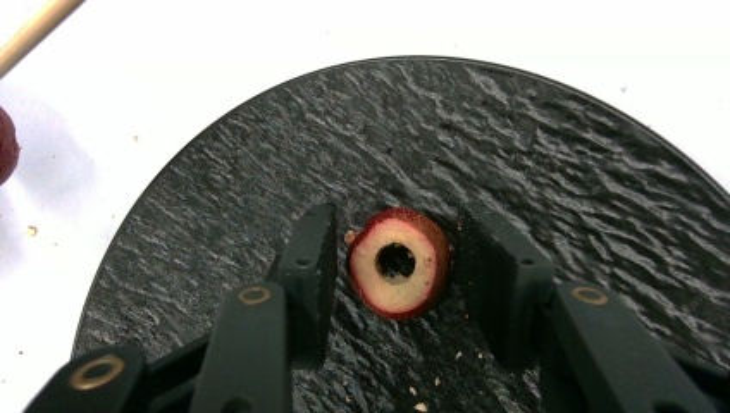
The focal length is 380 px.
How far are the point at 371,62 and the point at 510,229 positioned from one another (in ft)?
0.223

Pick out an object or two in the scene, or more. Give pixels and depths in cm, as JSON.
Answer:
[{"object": "plate", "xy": [517, 129], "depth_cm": 11.0}]

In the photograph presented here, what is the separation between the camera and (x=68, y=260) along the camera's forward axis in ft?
0.512

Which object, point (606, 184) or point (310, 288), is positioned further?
point (606, 184)

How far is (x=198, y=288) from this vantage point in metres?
0.127

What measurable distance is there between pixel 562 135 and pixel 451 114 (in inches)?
1.24

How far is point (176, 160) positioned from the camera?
12.6 centimetres

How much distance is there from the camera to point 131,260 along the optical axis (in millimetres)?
126

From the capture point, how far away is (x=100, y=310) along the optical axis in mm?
124

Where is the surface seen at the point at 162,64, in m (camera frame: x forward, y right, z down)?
(0.162, -0.088, -0.062)

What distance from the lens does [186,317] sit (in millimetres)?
126

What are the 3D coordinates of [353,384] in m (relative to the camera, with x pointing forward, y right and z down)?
(0.117, -0.003, 0.056)

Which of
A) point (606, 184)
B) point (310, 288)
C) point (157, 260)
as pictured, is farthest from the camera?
point (157, 260)

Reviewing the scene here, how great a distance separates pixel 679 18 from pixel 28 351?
0.272 meters

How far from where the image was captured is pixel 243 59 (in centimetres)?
15.4

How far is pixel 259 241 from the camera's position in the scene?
12.7 centimetres

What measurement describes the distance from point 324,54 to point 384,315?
0.103 m

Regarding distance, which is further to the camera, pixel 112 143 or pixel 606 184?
pixel 112 143
